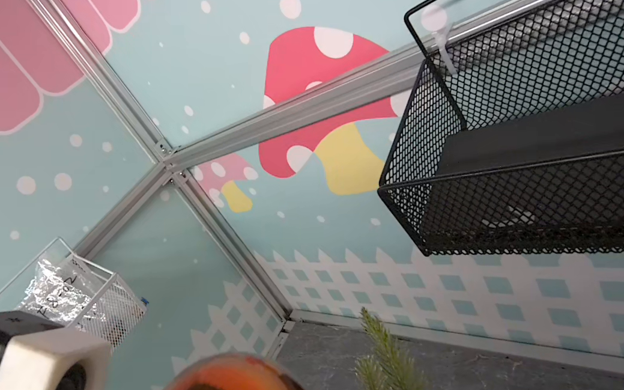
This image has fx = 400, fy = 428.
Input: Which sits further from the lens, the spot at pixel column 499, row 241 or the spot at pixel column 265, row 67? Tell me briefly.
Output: The spot at pixel column 265, row 67 is further away.
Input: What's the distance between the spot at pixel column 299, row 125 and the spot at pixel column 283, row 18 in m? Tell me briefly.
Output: About 0.118 m.
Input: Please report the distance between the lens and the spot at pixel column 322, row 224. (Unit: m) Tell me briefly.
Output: 0.695 m.
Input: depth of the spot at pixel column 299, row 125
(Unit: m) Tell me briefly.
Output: 0.518 m, roughly.
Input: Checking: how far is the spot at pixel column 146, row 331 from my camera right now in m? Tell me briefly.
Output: Close to 0.699 m.
